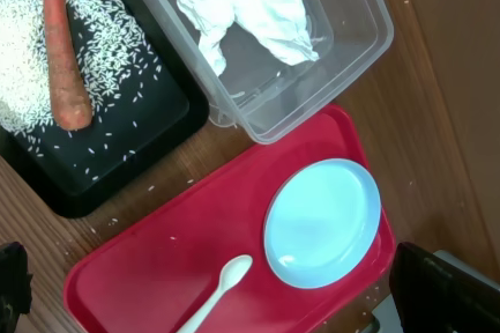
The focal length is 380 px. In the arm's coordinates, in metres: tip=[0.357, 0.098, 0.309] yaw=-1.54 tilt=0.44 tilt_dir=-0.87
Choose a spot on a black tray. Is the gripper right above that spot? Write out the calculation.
Black tray: pixel (171, 115)
Spot straight below the gripper: (106, 107)
Error right in the image: about 0.069 m
Error up in the image: about -0.011 m
Image right, in the arm's axes = (cos(yaw), sin(yaw)) = (cos(-1.54), sin(-1.54)) = (0.031, -1.000)
Image up, in the arm's axes = (-sin(yaw), cos(yaw)) = (1.000, 0.031)
Move = error right * image right + error up * image up = 0.069 * (0.031, -1.000) + (-0.011) * (1.000, 0.031) = (-0.009, -0.069) m
New position = tip + move = (0.357, 0.098) + (-0.009, -0.069) = (0.348, 0.029) m
Distance to move = sqrt((-0.009)^2 + (-0.069)^2) = 0.070 m
Lined up (within 0.02 m)? 0.070 >= 0.02, so no
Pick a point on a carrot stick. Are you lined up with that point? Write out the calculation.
Carrot stick: pixel (71, 109)
Spot straight below the gripper: (106, 107)
Error right in the image: about -0.034 m
Error up in the image: about 0.004 m
Image right, in the arm's axes = (cos(yaw), sin(yaw)) = (cos(-1.54), sin(-1.54)) = (0.031, -1.000)
Image up, in the arm's axes = (-sin(yaw), cos(yaw)) = (1.000, 0.031)
Move = error right * image right + error up * image up = -0.034 * (0.031, -1.000) + 0.004 * (1.000, 0.031) = (0.003, 0.034) m
New position = tip + move = (0.357, 0.098) + (0.003, 0.034) = (0.360, 0.132) m
Distance to move = sqrt(0.003^2 + 0.034^2) = 0.034 m
Lined up (within 0.02 m)? 0.034 >= 0.02, so no
